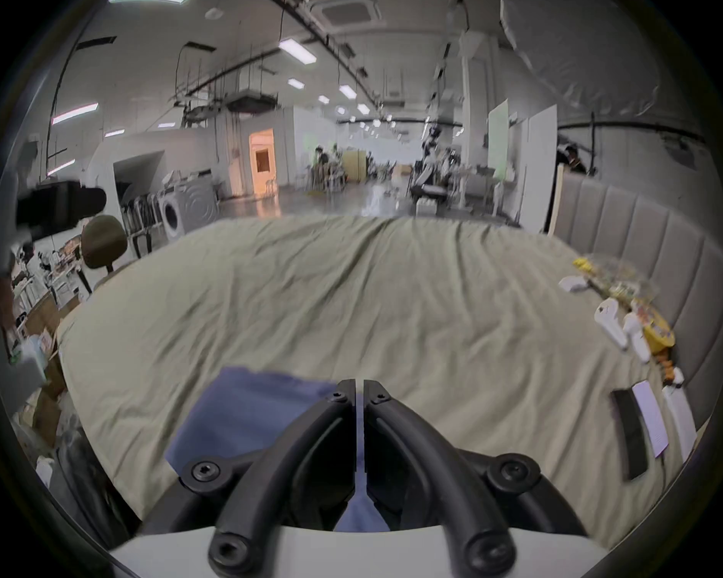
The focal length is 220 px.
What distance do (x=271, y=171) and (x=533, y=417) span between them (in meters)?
8.119

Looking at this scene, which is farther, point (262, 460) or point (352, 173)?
point (352, 173)

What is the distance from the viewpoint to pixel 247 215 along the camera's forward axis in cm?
397.1

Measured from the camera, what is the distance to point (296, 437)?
58mm

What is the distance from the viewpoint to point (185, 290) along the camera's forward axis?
1.405ft

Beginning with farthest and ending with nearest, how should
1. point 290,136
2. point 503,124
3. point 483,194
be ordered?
point 290,136
point 483,194
point 503,124

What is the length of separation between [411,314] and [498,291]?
22.3cm

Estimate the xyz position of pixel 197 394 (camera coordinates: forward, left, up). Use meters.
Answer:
(0.209, 0.213, -0.137)

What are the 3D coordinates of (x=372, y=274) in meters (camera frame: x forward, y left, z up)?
(0.475, -0.023, 0.031)

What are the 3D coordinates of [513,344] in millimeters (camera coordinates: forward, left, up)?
(284, -240, -87)

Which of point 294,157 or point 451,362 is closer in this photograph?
point 451,362

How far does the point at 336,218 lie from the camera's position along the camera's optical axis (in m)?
0.930

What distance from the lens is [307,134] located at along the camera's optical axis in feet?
19.809

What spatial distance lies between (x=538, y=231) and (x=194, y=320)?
10.235 feet

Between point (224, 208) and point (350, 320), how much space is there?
259.09 inches

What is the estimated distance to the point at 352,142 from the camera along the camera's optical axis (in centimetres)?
627.1

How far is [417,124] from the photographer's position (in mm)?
5504

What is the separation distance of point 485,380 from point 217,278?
597 millimetres

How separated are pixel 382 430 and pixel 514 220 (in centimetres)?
392.3

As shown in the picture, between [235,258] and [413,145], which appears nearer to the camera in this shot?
[235,258]

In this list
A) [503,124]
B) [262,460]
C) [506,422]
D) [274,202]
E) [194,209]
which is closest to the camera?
[262,460]

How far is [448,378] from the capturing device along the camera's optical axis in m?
0.245

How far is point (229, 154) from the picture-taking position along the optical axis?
214.04 inches
